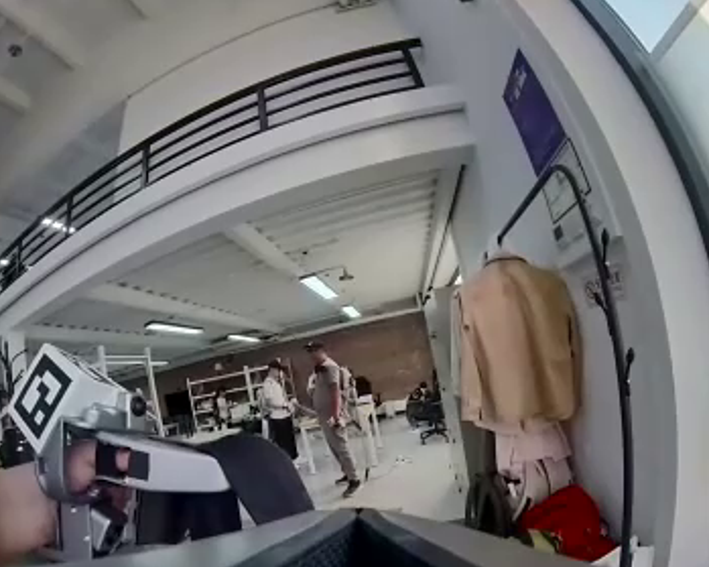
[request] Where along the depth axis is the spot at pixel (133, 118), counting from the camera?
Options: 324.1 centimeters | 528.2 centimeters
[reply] 324.1 centimeters
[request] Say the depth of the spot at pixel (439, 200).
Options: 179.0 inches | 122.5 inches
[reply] 122.5 inches
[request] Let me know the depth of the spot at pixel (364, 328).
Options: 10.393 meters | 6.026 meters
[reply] 6.026 meters
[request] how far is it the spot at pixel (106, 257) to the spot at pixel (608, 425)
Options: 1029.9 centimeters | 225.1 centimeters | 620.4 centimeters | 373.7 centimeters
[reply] 373.7 centimeters
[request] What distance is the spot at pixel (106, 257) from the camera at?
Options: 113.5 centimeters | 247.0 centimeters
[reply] 247.0 centimeters
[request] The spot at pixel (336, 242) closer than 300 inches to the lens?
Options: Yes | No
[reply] Yes
